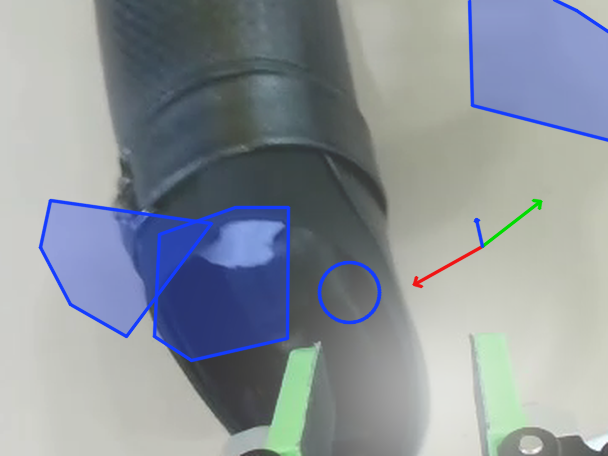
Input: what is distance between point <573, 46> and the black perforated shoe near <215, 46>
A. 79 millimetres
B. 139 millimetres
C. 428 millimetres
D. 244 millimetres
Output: B. 139 millimetres
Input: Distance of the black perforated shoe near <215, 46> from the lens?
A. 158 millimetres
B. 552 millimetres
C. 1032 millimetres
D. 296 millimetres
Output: A. 158 millimetres
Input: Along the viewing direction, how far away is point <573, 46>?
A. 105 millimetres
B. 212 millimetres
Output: B. 212 millimetres
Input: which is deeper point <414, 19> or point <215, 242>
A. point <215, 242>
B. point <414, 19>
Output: B. point <414, 19>
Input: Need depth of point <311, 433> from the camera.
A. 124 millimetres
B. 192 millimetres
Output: A. 124 millimetres
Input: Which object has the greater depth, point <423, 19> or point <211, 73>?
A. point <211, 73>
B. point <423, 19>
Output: B. point <423, 19>
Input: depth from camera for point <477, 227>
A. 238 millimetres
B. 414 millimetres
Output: A. 238 millimetres
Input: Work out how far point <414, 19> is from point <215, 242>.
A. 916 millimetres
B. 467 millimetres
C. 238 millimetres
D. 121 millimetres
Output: D. 121 millimetres
